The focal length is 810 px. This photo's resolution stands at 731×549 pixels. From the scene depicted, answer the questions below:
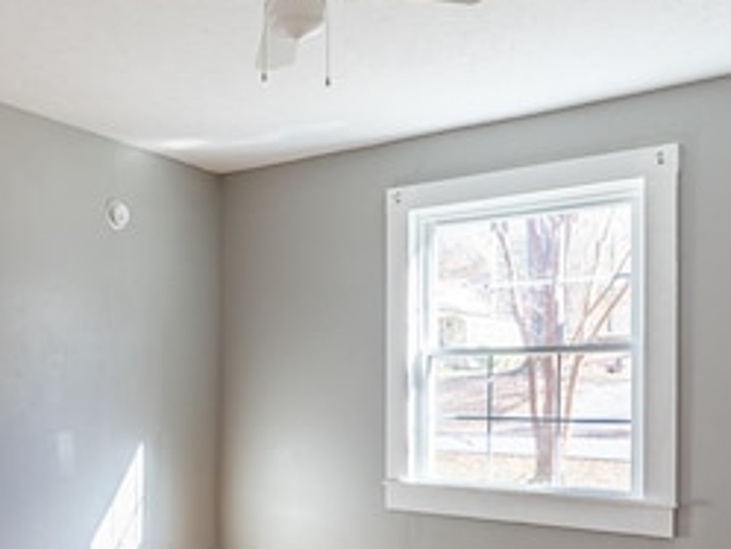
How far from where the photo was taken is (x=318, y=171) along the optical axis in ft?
15.9

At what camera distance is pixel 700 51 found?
3616mm

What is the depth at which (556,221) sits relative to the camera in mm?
4226

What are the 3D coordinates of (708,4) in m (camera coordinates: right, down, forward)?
(1.13, -0.89, 3.19)

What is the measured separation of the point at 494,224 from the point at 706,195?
3.14 ft

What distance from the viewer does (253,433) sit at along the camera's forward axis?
485cm

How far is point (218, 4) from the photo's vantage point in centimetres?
293

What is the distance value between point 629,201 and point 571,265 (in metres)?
0.38

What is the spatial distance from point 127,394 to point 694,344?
2774 mm

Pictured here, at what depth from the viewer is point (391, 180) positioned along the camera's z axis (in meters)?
4.61

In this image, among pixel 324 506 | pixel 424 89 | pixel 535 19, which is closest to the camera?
pixel 535 19

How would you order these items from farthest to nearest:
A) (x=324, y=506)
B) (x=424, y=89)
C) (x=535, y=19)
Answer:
(x=324, y=506), (x=424, y=89), (x=535, y=19)

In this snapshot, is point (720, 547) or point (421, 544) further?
point (421, 544)

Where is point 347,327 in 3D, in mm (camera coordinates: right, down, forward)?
(-121, 313, 4620)

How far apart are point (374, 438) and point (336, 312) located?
0.75 metres

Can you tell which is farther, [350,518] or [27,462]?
[350,518]

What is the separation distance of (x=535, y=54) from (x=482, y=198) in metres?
0.91

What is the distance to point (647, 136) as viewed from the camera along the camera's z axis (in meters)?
4.01

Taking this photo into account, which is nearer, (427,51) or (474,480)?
(427,51)

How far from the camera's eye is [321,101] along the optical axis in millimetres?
3942

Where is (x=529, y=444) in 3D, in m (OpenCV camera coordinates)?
(0.79, 0.86, 4.12)

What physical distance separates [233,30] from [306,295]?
193 cm

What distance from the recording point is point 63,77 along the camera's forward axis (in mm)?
3506
